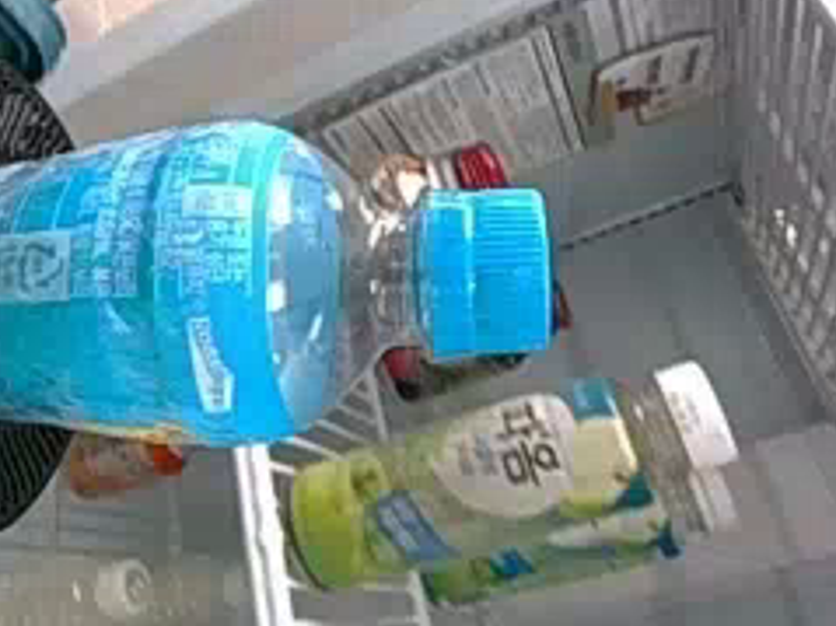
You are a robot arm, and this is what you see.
<question>Suppose the picture is mirrored left-to-right. Is the blue bottle near (x=155, y=285) then to the right or left of the bright blue cap near (x=484, y=278)?</question>
<answer>Right</answer>
<question>If I want a cropped picture showing the blue bottle near (x=155, y=285) without the bright blue cap near (x=484, y=278), should I cut from the left or right side?</question>
<answer>Right</answer>
